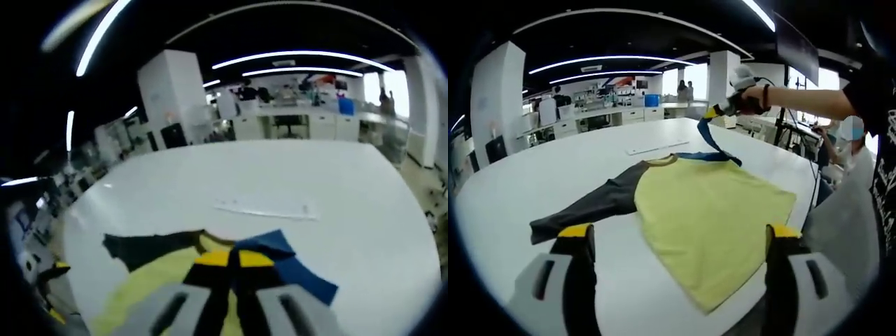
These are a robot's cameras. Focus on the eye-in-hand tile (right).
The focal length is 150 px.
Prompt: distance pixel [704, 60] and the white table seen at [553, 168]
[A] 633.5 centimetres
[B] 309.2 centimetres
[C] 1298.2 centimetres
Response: [A]

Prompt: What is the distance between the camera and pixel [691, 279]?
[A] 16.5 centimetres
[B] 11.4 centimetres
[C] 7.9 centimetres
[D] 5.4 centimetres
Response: [A]

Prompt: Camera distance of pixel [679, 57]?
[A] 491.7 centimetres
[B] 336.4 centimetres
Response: [A]

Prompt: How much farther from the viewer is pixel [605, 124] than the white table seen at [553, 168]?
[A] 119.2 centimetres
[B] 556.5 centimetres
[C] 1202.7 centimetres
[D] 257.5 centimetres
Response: [D]

